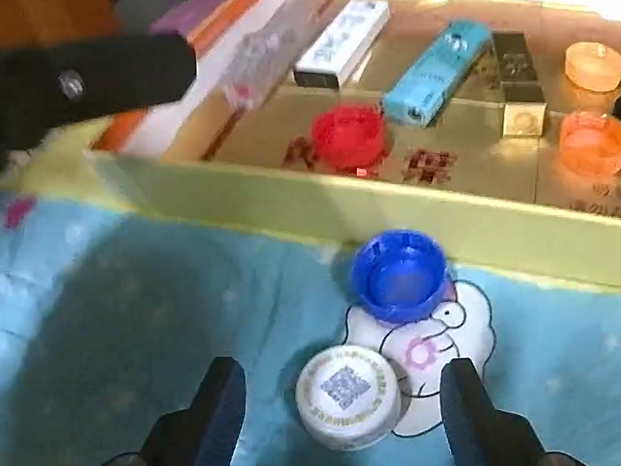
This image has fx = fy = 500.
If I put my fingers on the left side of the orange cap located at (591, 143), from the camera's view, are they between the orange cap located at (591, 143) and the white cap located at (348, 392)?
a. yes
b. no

a.

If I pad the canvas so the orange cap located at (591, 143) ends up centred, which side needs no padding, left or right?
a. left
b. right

a.

